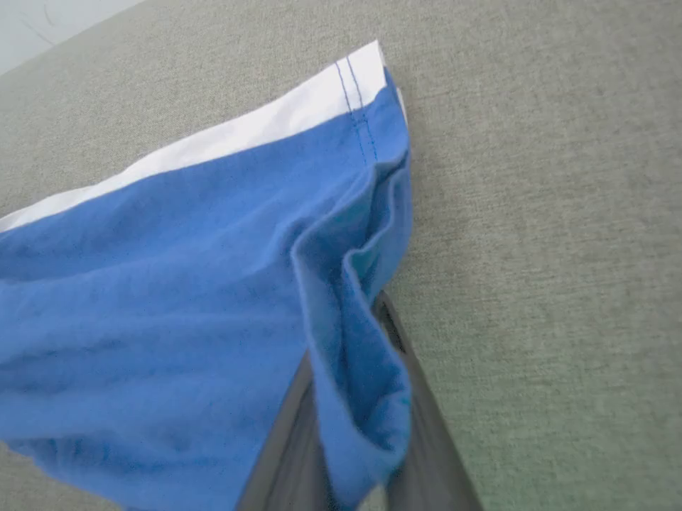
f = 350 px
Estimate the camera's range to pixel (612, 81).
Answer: 12.6 cm
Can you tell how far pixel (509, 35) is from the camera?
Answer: 15.1 cm
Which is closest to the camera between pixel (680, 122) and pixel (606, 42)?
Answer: pixel (680, 122)
